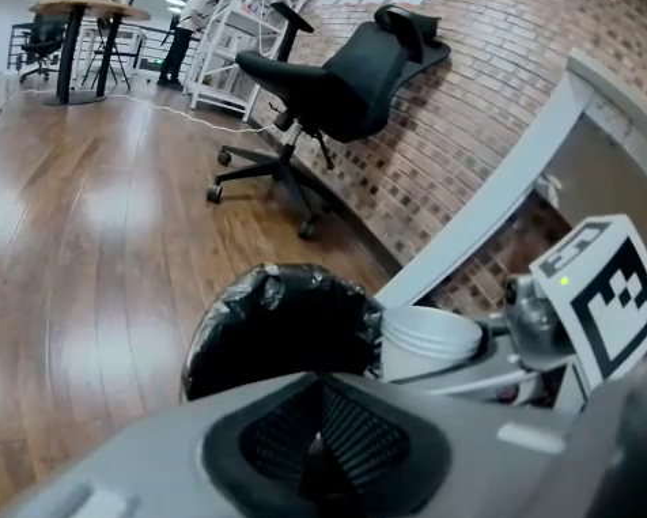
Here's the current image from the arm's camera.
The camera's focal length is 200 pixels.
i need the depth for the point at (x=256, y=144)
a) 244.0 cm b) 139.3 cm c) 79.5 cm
b)
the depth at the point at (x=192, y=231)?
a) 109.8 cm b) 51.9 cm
b)
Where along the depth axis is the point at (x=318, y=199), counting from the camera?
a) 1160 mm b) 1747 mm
a)
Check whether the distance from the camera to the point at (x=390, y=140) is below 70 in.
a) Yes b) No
a)
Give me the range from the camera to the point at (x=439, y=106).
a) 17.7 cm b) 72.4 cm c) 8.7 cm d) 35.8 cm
b)
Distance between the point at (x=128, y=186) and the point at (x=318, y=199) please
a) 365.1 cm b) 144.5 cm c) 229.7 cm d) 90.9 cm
d)
